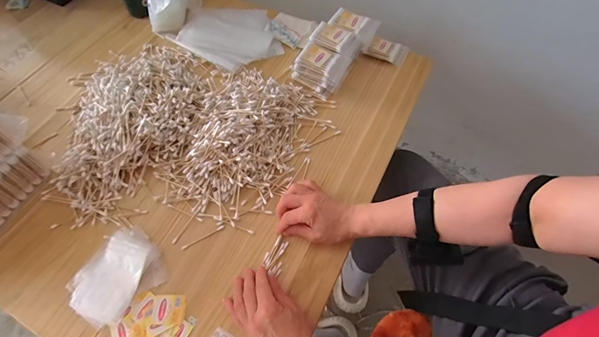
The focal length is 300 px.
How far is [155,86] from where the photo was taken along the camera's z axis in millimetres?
572

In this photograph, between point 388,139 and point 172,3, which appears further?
point 172,3

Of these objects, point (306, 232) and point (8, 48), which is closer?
point (306, 232)

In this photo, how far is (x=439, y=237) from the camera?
0.381 metres

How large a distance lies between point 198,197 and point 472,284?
0.423 metres

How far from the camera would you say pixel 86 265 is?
44.8 centimetres

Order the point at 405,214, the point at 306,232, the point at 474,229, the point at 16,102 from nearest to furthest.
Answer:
the point at 474,229
the point at 405,214
the point at 306,232
the point at 16,102

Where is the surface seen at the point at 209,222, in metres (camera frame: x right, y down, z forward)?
(-0.141, 0.084, 0.476)

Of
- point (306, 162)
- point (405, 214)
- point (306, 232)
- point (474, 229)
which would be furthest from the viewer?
point (306, 162)

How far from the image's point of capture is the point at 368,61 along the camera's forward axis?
603 mm

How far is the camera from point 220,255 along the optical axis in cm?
45.4

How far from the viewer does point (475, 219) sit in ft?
1.133

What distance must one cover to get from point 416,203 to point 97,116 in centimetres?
52.2

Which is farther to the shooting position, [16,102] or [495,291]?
[16,102]

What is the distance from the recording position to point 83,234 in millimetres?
476

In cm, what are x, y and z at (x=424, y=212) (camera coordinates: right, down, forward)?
(15.5, 5.5, 37.8)

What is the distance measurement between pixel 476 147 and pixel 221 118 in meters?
0.659

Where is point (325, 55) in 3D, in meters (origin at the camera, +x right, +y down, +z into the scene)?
(0.046, -0.203, 0.546)

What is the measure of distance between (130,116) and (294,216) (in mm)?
339

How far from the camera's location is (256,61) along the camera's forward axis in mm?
610

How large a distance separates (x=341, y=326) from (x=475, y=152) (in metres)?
0.573

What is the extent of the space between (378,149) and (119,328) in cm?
46.9

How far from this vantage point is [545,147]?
2.242 ft
